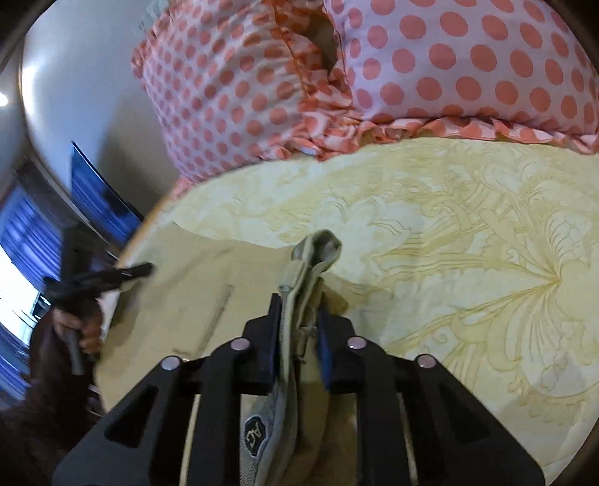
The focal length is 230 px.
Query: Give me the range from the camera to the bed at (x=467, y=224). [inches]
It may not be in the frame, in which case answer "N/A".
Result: 4.7
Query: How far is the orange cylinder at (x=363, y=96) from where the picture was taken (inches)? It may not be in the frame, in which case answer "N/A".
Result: N/A
